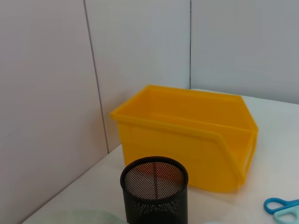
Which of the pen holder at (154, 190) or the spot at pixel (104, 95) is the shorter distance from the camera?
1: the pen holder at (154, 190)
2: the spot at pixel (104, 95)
1
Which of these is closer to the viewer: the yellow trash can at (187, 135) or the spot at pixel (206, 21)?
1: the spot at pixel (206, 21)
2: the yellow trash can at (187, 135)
2
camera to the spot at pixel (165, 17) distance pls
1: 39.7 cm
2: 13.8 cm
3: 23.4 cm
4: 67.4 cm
4
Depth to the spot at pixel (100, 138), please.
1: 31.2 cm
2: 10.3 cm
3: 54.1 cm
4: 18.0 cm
3
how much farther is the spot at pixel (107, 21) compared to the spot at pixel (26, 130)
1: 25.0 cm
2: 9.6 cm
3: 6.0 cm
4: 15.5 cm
2
